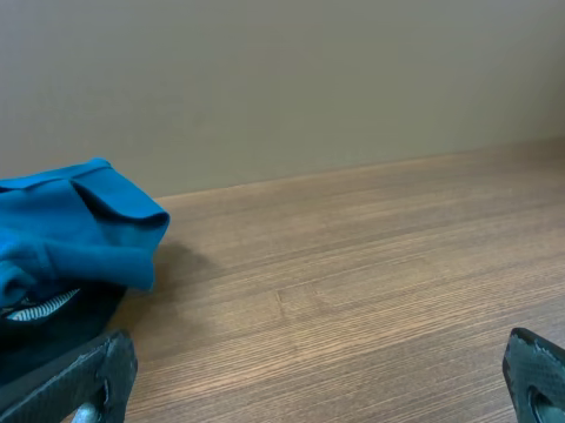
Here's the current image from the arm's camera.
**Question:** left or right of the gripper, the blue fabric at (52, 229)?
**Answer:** left

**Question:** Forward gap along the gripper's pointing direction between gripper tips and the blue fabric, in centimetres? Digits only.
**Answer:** 17.3

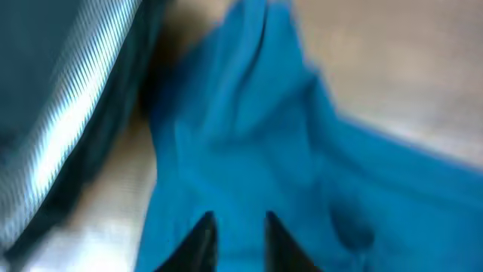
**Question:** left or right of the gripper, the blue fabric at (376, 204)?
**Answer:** right

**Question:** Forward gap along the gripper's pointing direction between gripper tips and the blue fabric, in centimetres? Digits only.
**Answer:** 14.4

